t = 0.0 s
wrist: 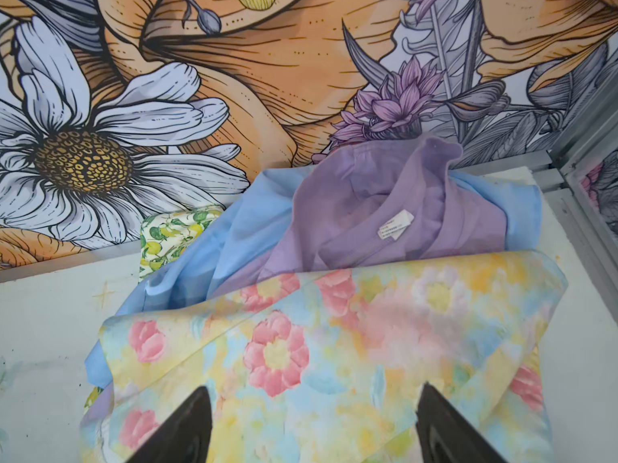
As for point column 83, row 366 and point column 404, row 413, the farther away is point column 83, row 366.
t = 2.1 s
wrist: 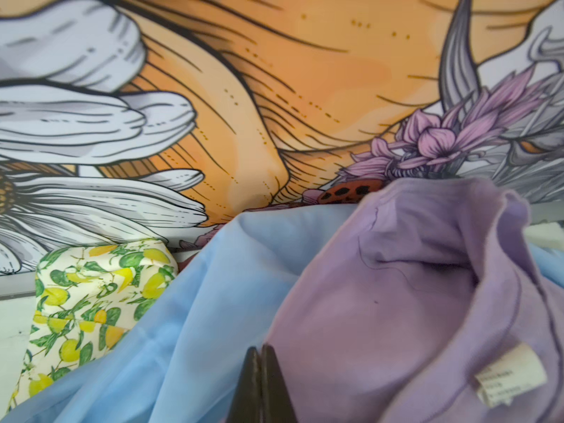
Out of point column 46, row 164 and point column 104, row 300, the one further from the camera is point column 104, row 300.
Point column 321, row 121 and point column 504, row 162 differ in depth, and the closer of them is point column 321, row 121.
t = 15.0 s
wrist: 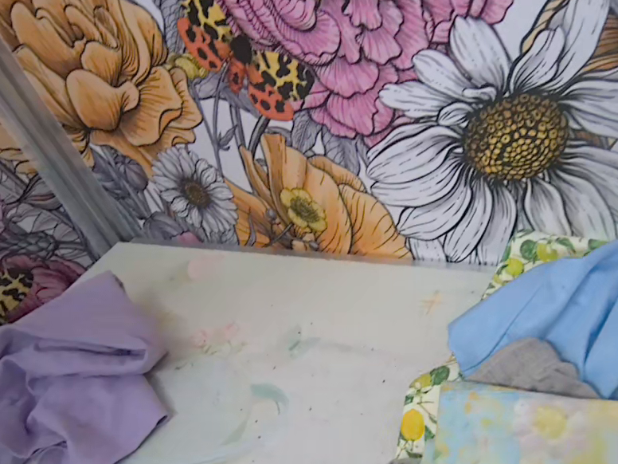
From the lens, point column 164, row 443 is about 52.8 cm away.
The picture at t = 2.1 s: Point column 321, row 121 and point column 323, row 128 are 0.6 cm apart.
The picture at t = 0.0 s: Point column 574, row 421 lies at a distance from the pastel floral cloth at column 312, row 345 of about 25.4 cm.
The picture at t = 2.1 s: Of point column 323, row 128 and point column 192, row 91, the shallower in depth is point column 192, row 91.
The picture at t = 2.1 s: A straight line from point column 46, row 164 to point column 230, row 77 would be 11.7 cm long.
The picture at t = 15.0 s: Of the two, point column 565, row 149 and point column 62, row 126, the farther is point column 62, row 126.
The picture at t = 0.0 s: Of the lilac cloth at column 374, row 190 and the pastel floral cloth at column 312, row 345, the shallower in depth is the pastel floral cloth.
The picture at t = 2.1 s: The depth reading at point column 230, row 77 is 10.7 cm.
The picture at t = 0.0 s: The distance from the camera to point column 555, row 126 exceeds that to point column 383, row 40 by 11.0 cm.
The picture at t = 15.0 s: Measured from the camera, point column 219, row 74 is 64.7 cm away.
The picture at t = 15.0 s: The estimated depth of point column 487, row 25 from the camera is 45.2 cm.
